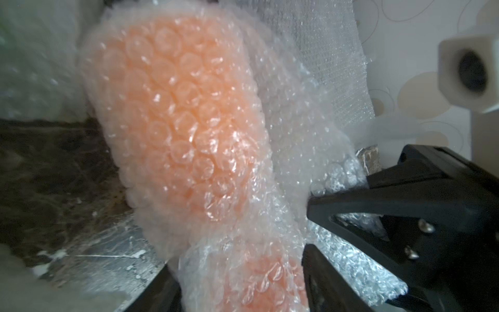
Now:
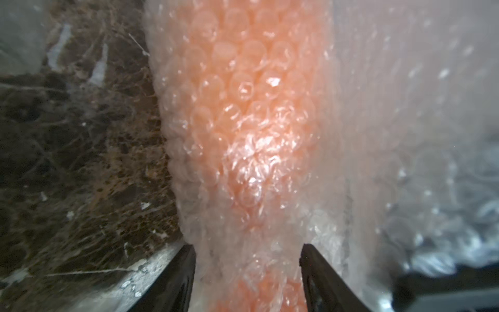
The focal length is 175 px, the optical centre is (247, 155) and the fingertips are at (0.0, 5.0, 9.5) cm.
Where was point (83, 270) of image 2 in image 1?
[101, 254]
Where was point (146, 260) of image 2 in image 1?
[145, 251]
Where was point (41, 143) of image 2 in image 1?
[79, 165]
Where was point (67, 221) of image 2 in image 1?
[92, 218]
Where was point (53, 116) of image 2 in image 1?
[88, 147]
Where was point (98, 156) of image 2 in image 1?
[115, 173]
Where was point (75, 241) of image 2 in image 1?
[97, 233]
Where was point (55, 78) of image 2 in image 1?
[91, 121]
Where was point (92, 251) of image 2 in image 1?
[108, 241]
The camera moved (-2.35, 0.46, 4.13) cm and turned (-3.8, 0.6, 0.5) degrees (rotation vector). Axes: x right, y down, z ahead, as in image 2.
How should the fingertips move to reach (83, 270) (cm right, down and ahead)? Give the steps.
In image 1: (101, 254)
Lens distortion: small
Without the rotation = (101, 254) rotated by (3.8, -0.6, -0.5) degrees = (104, 241)
Disparity in y = 241 − 270 = -29 px
Pixels from centre = 241 − 155 = 86 px
Depth = (focal length × move down − pixels from centre × move ahead) ÷ disparity = (175 × 0.46 − 86 × 4.13) ÷ (-29) = (80.5 − 355.18) ÷ (-29) = -274.68 ÷ (-29) = 9.5 cm
Right of the camera ≈ -8.9 cm
Down from the camera ≈ 5.8 cm
Offset = (right, down, depth) − fingertips = (-8.9, 5.8, 9.5) − (0.0, 5.0, 9.5) = (-8.9, 0.8, 0.0) cm
Is that point where the fingertips would close? no
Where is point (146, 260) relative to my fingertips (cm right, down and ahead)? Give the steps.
In image 1: (145, 251)
Lens distortion: small
Without the rotation = (145, 251) rotated by (3.8, -0.6, -0.5) degrees = (147, 238)
Disparity in y = 238 − 260 = -22 px
Pixels from centre = 238 − 155 = 83 px
Depth = (focal length × move down − pixels from centre × move ahead) ÷ disparity = (175 × 0.46 − 83 × 4.13) ÷ (-22) = (80.5 − 342.79) ÷ (-22) = -262.29 ÷ (-22) = 11.9 cm
Right of the camera ≈ -6.9 cm
Down from the camera ≈ 6.7 cm
Offset = (right, down, depth) − fingertips = (-6.9, 6.7, 11.9) − (0.0, 5.0, 9.5) = (-6.9, 1.7, 2.4) cm
Is that point where the fingertips would close? no
